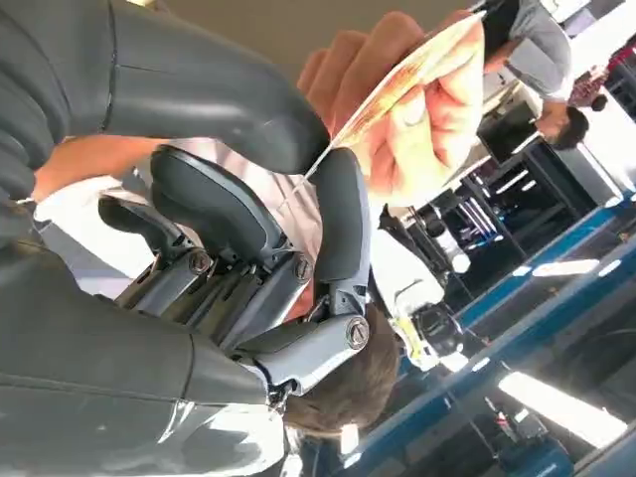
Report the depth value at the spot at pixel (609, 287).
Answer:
376 cm
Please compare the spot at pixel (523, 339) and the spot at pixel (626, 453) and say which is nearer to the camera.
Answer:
the spot at pixel (626, 453)
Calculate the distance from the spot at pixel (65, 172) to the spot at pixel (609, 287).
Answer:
438 cm
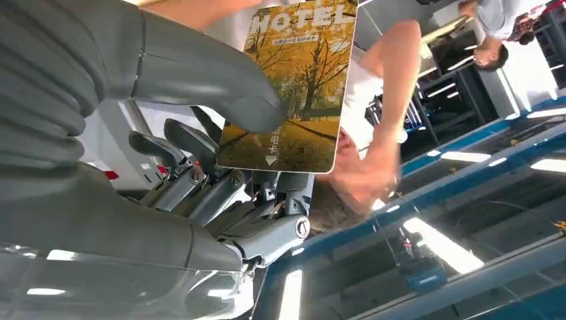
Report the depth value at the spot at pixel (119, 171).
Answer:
121 cm
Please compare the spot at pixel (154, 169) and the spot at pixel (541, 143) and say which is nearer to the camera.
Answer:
the spot at pixel (154, 169)
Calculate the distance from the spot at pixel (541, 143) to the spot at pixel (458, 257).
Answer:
243 cm
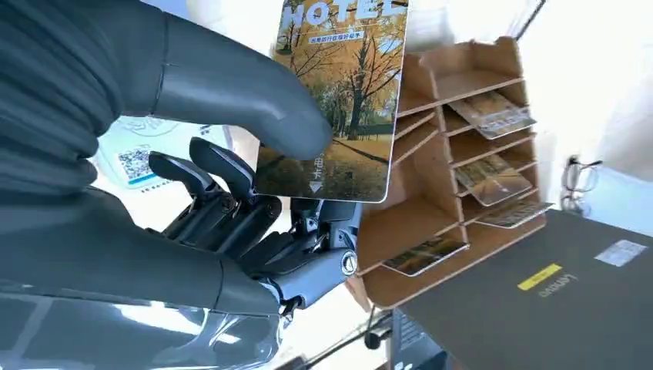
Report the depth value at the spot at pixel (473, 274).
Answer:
47 cm
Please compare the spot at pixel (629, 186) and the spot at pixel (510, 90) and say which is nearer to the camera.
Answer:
the spot at pixel (510, 90)
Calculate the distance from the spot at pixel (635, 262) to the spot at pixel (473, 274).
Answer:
19 cm
